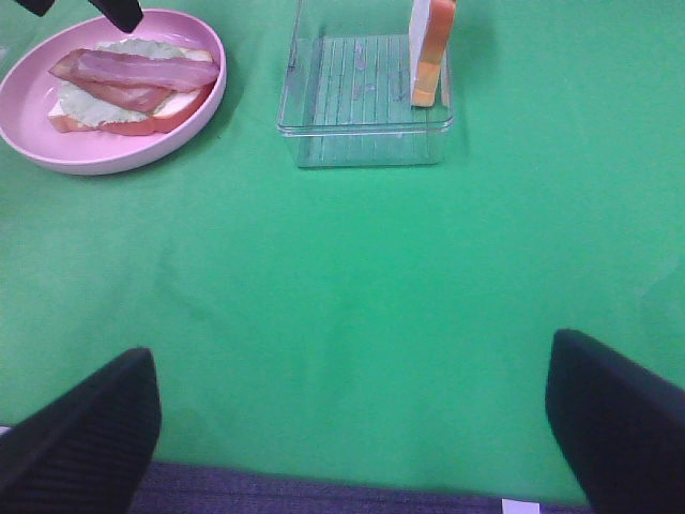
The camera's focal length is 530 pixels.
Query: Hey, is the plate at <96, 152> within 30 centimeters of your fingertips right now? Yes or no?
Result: no
